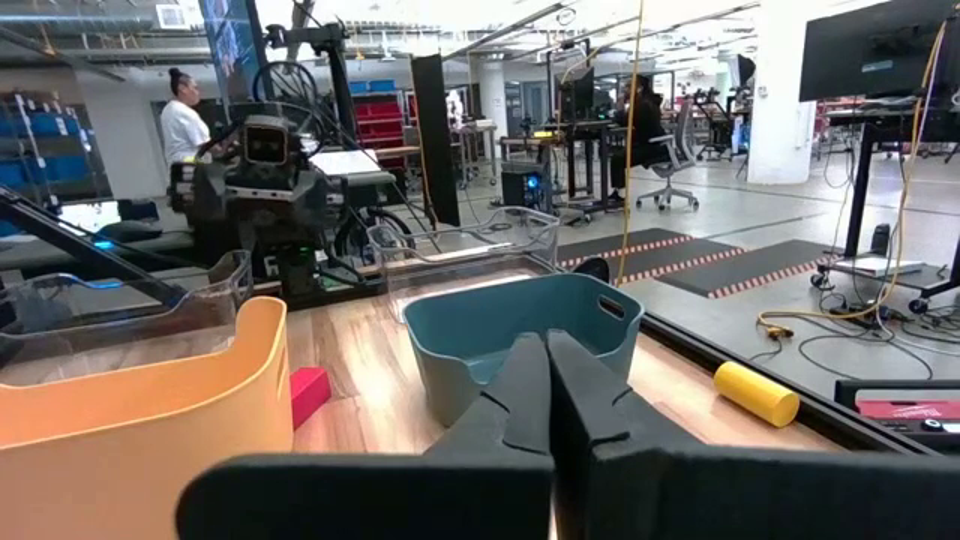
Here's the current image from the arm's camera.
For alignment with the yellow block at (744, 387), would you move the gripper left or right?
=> right
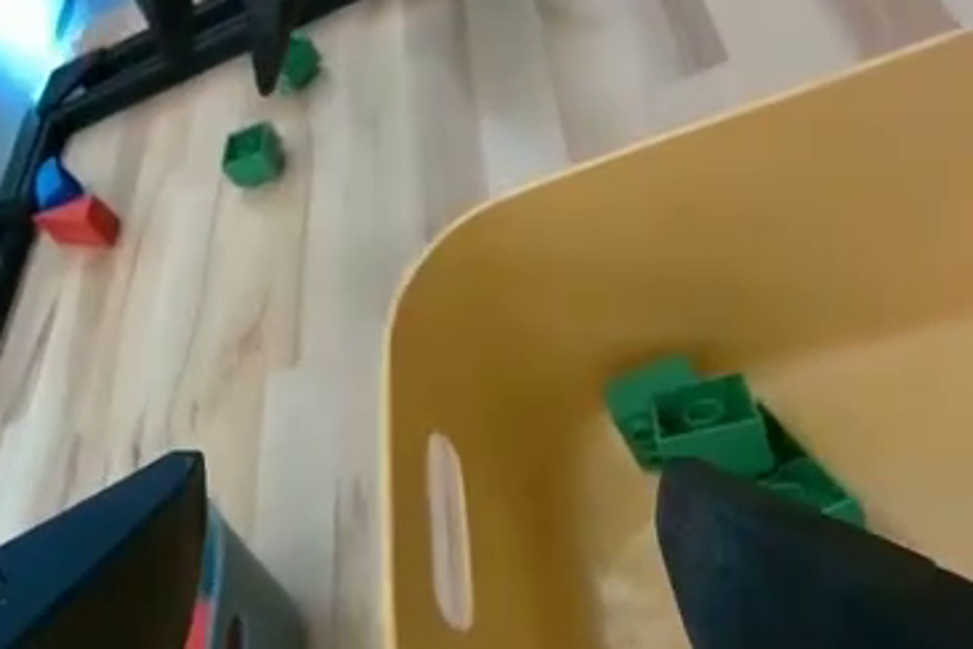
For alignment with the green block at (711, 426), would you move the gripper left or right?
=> right
